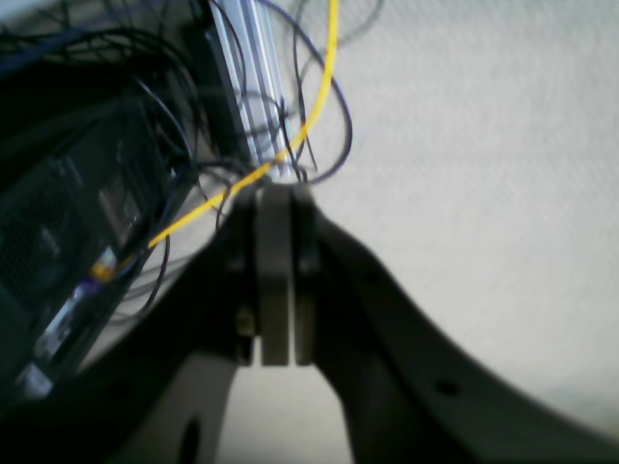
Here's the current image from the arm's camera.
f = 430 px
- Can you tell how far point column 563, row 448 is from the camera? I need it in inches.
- Somewhere near 2.0 in.
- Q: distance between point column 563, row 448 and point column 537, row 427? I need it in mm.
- Around 3 mm.
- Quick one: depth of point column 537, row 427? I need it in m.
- Looks like 0.054 m.
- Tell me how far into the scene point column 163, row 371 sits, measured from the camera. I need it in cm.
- Roughly 6.0 cm.
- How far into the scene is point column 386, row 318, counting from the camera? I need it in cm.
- The camera is 7.3 cm from point column 386, row 318.
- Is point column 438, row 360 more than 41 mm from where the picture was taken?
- Yes
